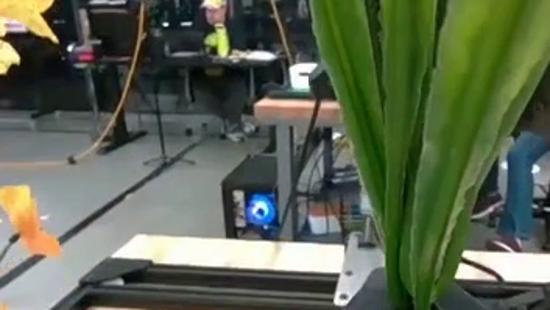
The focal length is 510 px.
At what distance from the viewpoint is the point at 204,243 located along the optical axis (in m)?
0.746

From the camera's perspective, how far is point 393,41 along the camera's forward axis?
0.075 meters

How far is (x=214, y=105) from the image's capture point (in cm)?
434.0

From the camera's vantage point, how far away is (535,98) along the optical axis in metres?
0.193

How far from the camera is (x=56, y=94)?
195.42 inches

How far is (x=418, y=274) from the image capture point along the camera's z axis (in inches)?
3.19

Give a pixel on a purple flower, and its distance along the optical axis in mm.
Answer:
(429, 95), 75 mm

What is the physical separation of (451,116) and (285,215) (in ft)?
6.663

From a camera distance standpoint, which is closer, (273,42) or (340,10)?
(340,10)

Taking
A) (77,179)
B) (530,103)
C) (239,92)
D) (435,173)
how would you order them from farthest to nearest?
(239,92)
(77,179)
(530,103)
(435,173)

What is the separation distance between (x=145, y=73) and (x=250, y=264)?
392.8cm

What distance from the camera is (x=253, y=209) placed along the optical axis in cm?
213.9

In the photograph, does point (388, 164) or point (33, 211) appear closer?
point (388, 164)

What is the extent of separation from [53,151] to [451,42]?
15.461ft

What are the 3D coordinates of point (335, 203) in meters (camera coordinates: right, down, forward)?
(0.277, 0.219, 2.269)

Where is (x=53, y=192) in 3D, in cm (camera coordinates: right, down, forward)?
(-142.1, 25.8, 357.0)

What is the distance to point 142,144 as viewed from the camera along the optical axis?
459.1 cm

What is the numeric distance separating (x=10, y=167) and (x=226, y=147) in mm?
1585
